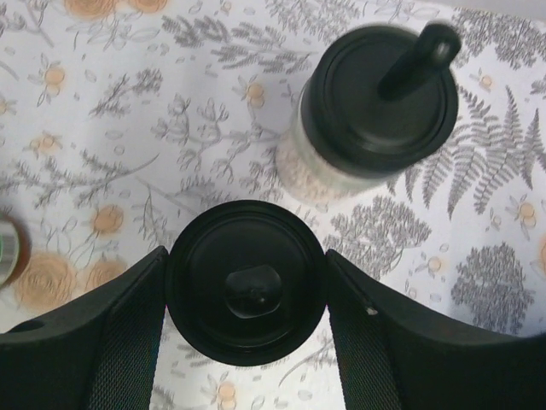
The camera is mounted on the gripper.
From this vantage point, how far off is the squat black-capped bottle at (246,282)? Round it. 13cm
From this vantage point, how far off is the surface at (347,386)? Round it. 11cm
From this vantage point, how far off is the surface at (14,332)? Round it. 7cm
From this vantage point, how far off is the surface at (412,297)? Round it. 25cm
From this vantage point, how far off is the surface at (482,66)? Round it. 28cm
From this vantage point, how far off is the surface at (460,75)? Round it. 28cm
